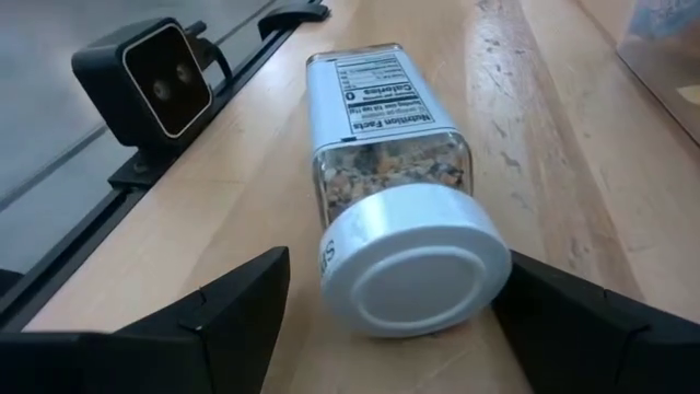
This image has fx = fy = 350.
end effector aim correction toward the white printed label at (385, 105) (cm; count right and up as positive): +0, +4
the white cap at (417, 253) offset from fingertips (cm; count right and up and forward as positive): +0, +2, -3
